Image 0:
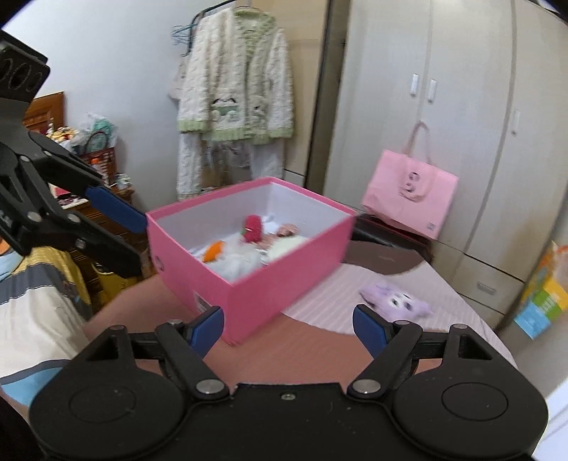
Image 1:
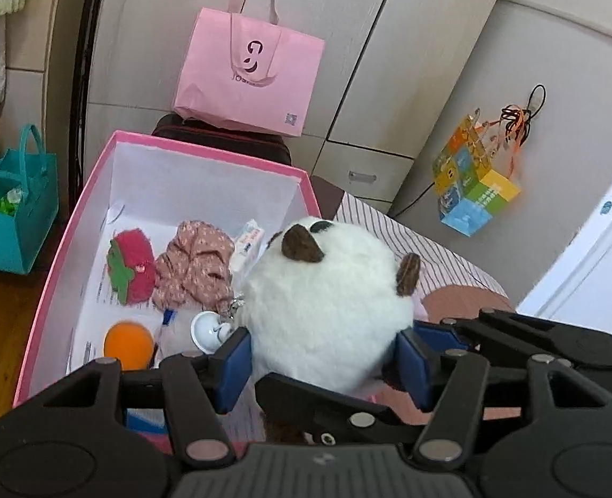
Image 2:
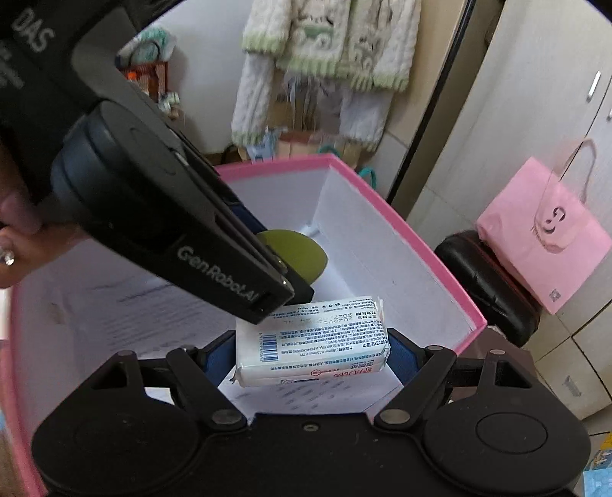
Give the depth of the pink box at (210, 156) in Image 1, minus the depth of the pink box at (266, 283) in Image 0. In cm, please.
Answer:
6.9 cm
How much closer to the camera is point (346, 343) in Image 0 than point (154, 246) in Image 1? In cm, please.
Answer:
5.4 cm
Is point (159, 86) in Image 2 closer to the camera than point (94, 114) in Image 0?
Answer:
Yes
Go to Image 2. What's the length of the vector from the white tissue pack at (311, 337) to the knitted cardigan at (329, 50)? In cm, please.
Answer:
~84.8 cm
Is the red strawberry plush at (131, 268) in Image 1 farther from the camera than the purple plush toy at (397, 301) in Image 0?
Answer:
No
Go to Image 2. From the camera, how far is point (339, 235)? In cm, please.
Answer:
~29.0 cm
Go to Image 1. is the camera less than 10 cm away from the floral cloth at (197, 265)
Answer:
No
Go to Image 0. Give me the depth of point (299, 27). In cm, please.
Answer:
~99.1 cm
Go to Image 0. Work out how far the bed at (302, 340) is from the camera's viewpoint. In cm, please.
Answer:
~34.2 cm
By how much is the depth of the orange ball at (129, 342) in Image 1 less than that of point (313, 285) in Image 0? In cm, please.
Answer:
16.7 cm
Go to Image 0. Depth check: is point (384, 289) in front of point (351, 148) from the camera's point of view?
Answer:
Yes
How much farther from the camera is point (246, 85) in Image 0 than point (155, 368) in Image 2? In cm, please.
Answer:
92.2 cm
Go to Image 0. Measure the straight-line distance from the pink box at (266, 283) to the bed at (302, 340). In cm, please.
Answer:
~9.8 cm
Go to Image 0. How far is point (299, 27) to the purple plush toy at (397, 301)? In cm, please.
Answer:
~137.2 cm
